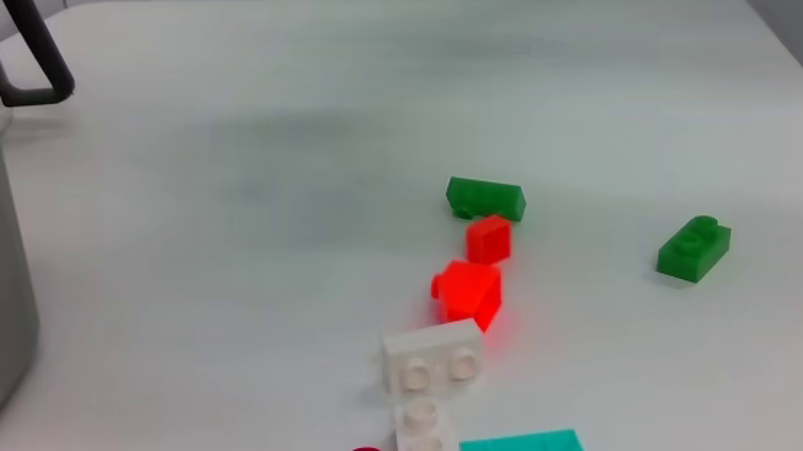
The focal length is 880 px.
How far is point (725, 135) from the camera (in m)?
0.45
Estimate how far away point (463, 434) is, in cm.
26.1
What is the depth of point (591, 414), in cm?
26.6
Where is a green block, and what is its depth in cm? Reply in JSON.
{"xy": [698, 246], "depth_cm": 32.9}
